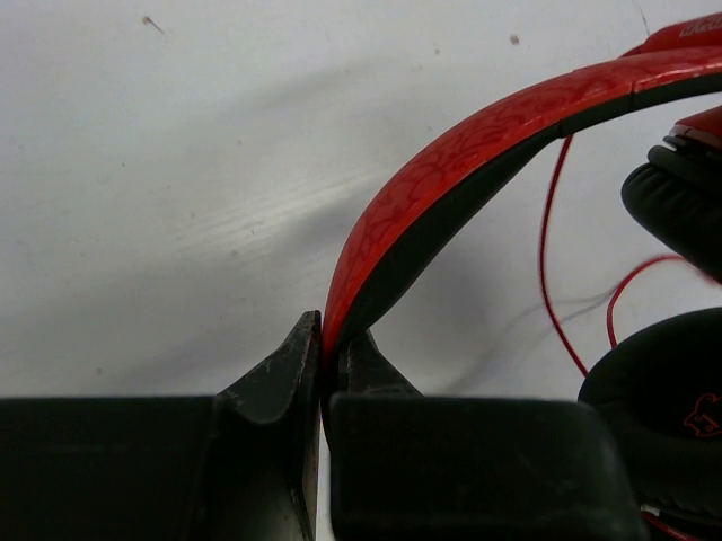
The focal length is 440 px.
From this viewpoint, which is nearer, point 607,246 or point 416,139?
point 416,139

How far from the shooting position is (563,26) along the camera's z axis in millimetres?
279

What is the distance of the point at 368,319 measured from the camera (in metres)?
0.11

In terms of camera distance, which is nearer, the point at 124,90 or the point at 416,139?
the point at 124,90

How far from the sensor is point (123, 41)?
20.2cm

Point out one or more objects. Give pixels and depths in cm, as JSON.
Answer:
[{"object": "headband", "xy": [451, 158], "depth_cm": 9.3}]

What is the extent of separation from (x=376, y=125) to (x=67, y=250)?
16.3cm

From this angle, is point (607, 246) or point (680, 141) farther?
point (607, 246)

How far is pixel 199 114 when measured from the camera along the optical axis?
213mm

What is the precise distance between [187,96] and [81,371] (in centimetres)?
13.7

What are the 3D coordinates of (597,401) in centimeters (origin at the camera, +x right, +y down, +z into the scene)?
(8.8, 4.6, 15.7)

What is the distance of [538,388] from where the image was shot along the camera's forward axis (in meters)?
0.28

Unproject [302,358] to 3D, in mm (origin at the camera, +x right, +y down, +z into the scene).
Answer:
(-11, 19, 102)

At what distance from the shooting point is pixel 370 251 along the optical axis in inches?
3.78

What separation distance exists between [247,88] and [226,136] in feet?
0.09

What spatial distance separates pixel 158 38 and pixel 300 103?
2.83 inches

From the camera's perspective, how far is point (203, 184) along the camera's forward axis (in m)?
0.21

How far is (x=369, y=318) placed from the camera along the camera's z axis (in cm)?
10.8
